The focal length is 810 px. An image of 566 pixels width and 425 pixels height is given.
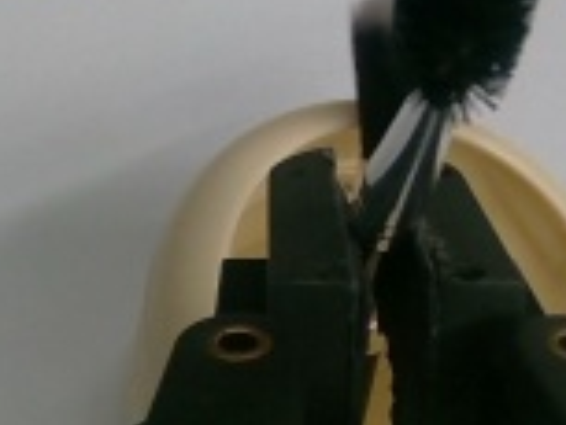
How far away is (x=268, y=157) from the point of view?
0.534ft

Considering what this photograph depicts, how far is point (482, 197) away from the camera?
18.8cm

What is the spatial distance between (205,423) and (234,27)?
250 mm

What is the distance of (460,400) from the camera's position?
0.08 m

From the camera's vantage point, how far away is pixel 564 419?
6.4 centimetres

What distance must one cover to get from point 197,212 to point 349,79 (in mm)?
158

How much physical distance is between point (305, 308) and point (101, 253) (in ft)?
0.58

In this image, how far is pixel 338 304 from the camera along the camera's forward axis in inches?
3.27

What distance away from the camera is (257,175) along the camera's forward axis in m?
0.16

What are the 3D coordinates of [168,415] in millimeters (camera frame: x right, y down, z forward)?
(-9, 16, 65)

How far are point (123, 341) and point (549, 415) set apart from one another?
0.618 ft

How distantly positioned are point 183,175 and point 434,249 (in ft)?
0.61

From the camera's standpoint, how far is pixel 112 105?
0.27 metres

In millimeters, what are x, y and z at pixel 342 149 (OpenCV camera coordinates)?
(13, -14, 171)

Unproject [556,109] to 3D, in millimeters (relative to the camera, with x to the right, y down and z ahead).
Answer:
(109, -41, 316)

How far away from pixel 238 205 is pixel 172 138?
12.3 centimetres

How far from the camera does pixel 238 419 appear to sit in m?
0.07

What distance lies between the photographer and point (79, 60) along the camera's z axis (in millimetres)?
277
